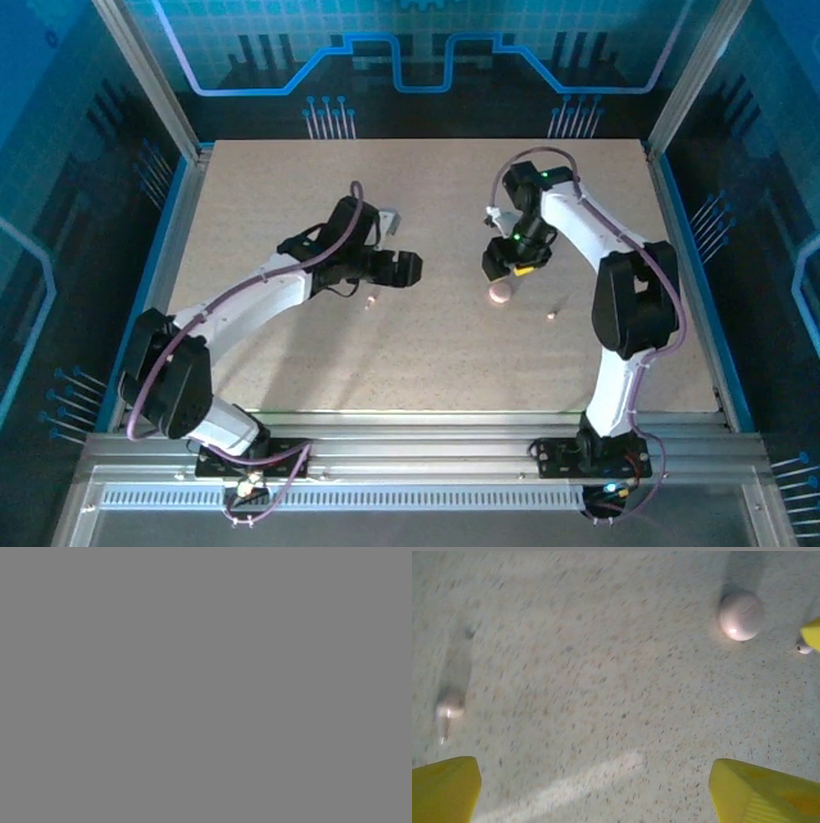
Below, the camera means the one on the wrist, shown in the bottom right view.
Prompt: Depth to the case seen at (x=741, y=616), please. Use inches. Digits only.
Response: 10.4

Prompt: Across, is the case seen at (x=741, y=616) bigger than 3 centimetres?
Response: yep

